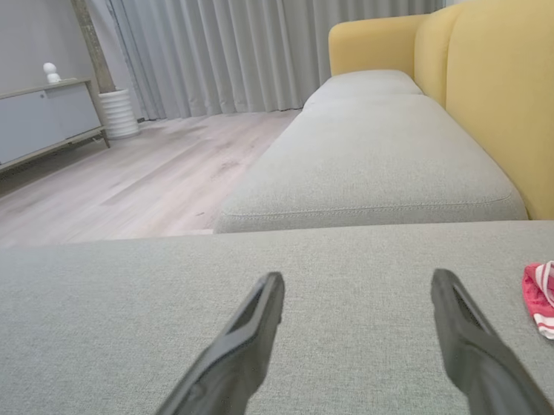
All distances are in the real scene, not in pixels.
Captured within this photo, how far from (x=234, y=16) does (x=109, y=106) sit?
52.54 inches

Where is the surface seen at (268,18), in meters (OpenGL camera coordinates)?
(-0.050, 1.664, -3.503)

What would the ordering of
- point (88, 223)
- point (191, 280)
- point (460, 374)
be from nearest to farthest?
point (460, 374) < point (191, 280) < point (88, 223)

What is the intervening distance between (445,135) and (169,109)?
365.8 cm

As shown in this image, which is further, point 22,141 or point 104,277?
point 22,141

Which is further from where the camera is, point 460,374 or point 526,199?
point 526,199

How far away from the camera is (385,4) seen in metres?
3.252

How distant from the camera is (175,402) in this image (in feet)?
0.217

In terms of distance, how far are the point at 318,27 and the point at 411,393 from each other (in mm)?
3682

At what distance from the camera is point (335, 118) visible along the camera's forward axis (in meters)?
1.102

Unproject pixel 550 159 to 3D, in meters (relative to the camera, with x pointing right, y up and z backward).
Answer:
(0.433, 0.082, -0.520)

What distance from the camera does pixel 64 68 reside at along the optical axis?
3.225m

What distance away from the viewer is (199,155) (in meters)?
2.511

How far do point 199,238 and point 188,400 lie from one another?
444mm

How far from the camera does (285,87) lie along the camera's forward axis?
3698 mm

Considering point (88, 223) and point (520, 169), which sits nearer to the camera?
point (520, 169)

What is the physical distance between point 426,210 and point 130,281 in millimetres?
426

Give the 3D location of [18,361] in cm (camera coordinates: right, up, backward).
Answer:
(-20.5, -12.4, -31.7)

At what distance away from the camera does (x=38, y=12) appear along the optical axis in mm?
3064

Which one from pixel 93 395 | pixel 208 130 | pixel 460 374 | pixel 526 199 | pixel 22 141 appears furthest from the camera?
pixel 208 130

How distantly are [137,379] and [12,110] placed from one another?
260.2 cm

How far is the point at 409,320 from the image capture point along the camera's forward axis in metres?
0.264

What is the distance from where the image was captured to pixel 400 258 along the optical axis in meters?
0.355
